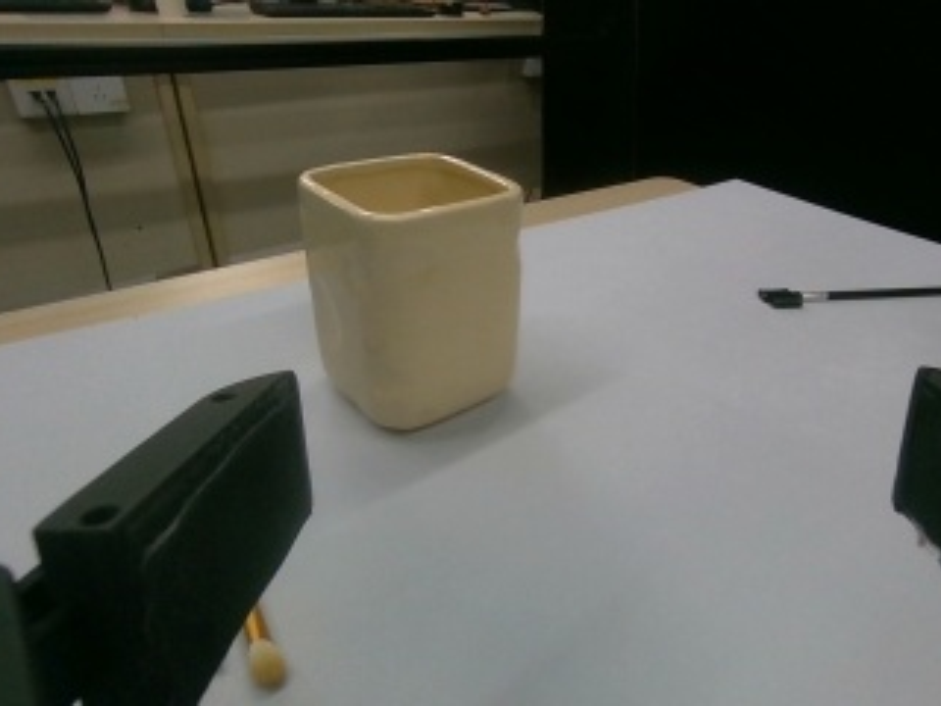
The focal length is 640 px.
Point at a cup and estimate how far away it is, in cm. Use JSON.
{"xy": [410, 216], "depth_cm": 25.0}
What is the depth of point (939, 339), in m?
0.416
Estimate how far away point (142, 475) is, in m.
0.064
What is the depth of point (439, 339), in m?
0.285
